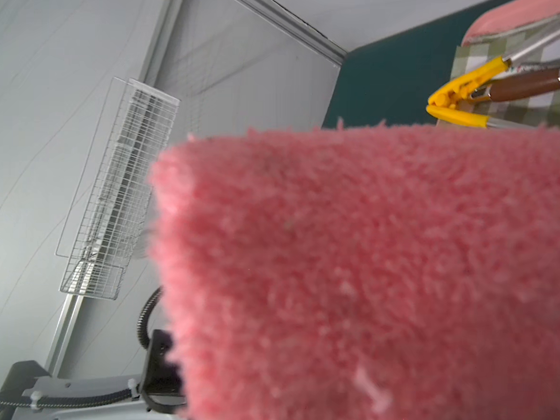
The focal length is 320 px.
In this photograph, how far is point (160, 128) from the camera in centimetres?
74.2

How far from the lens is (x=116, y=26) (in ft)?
2.28

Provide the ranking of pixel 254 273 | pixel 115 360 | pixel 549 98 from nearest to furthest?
pixel 254 273
pixel 549 98
pixel 115 360

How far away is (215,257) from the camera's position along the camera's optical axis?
5.2 cm

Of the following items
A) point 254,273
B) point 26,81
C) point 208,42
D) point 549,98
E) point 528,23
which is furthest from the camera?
point 208,42

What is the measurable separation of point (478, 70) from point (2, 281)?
0.92 m

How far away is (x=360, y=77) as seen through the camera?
0.73 m

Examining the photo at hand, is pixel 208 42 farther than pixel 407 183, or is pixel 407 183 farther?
pixel 208 42

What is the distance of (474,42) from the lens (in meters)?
0.41

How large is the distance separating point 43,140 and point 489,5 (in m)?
0.82

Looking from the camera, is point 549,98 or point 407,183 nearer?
point 407,183

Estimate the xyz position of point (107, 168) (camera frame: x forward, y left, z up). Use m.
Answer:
(0.726, 0.356, 0.082)

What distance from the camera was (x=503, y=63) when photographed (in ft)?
1.14

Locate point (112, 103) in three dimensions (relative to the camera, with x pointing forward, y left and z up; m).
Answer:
(0.719, 0.342, 0.206)

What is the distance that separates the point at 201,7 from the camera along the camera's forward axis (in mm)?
743

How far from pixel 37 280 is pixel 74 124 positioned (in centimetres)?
31.6

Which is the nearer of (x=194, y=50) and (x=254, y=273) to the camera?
(x=254, y=273)

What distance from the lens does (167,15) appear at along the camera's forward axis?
2.327 feet

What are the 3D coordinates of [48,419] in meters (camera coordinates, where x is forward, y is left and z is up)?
(0.378, 0.245, -0.211)

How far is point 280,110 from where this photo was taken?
83.9 centimetres

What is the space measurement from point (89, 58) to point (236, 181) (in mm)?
787

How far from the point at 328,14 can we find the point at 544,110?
525 millimetres

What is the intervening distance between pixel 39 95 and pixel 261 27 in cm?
47.7
